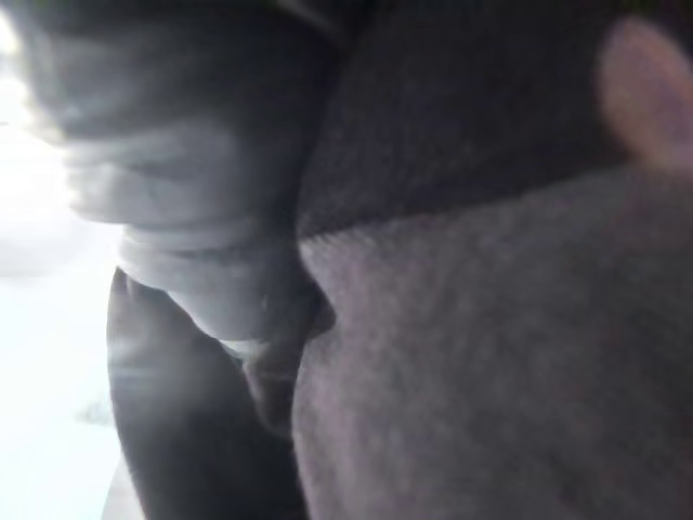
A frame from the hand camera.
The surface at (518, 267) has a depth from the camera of 7 centimetres.
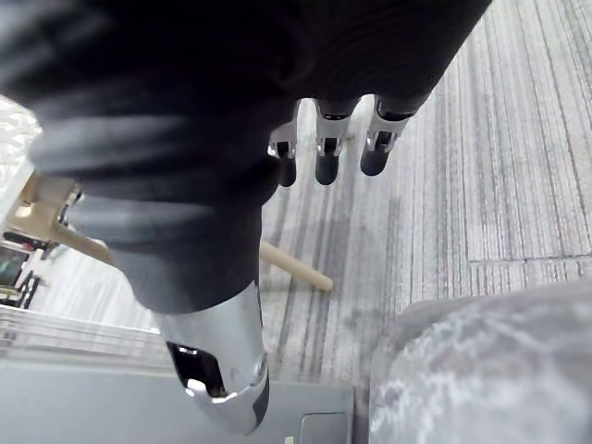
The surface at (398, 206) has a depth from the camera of 46 centimetres.
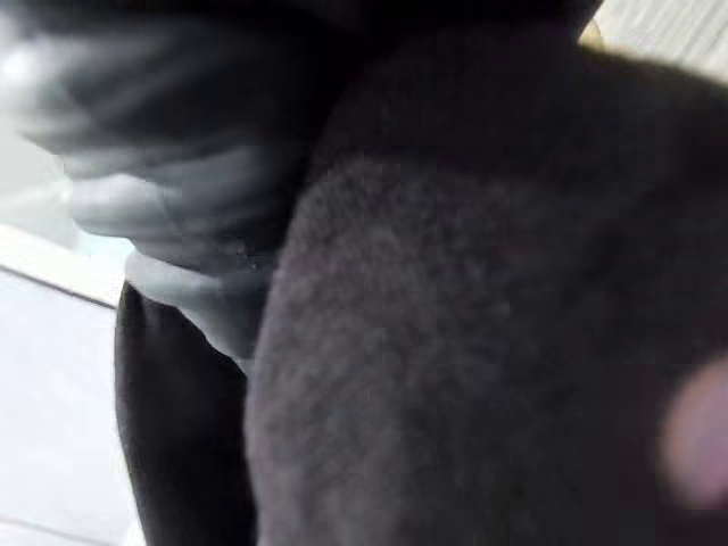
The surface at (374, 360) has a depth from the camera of 6 centimetres.
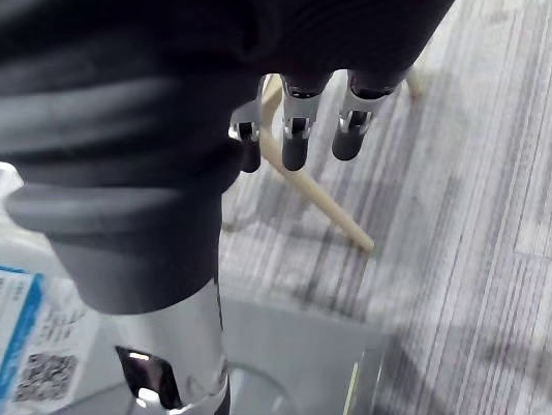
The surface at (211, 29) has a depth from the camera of 4 centimetres.
